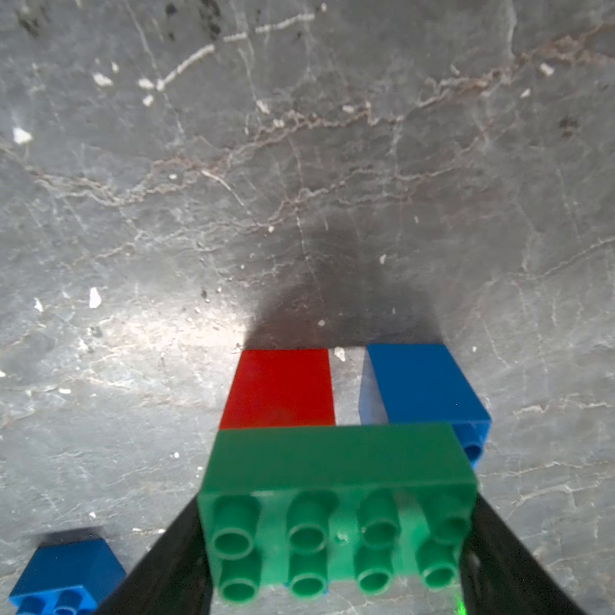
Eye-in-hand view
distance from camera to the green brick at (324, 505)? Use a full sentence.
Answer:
The distance between the lens and the green brick at (324, 505) is 7.4 cm.
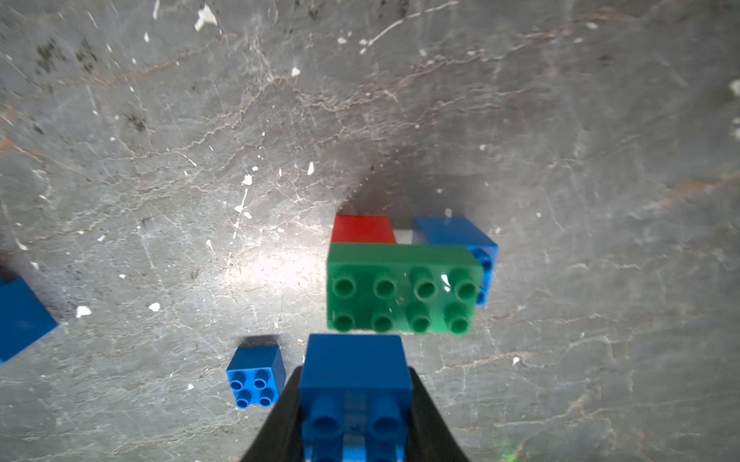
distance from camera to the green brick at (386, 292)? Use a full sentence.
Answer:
The distance between the lens and the green brick at (386, 292) is 10.3 cm.
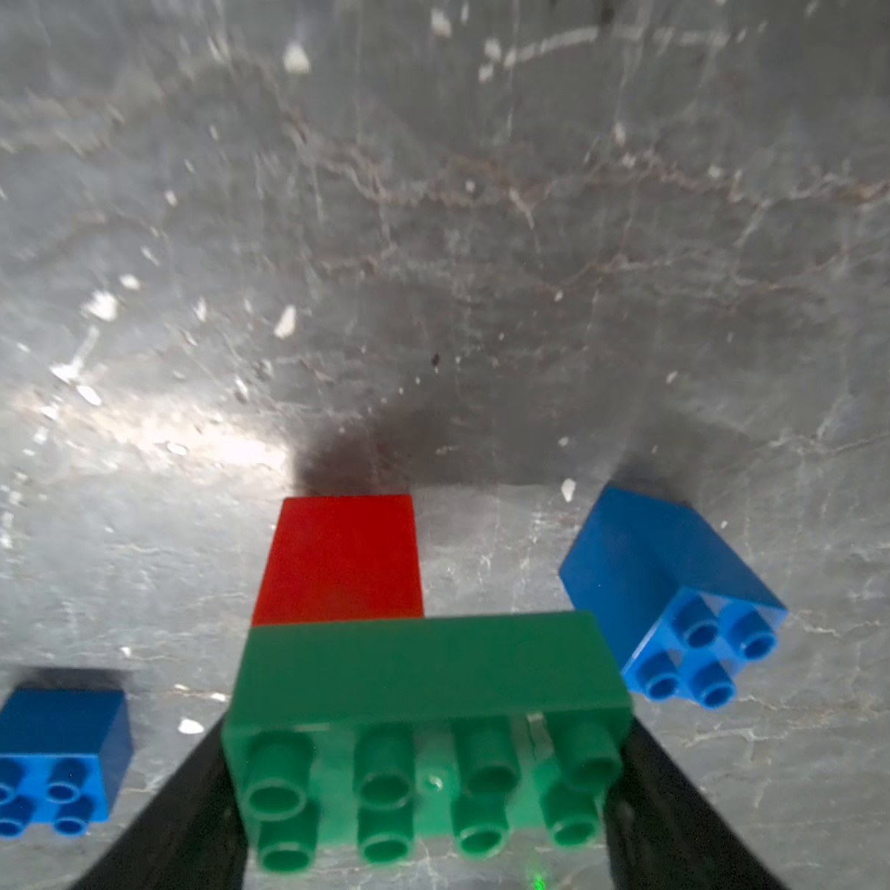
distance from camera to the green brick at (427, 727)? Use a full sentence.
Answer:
The distance between the lens and the green brick at (427, 727) is 7.4 cm.
